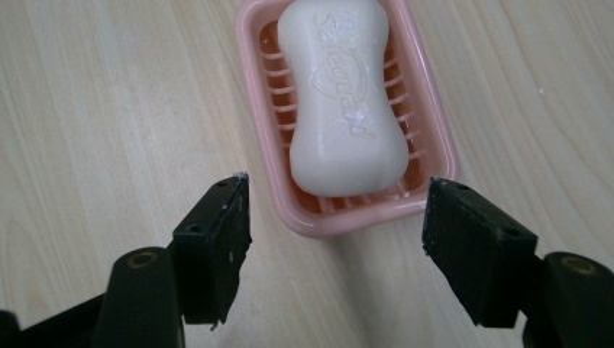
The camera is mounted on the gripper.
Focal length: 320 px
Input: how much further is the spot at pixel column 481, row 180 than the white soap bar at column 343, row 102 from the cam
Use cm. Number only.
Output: 4.4
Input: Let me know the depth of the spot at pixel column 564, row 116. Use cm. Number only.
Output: 17.6
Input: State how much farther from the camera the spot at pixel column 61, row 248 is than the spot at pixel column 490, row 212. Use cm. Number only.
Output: 9.5
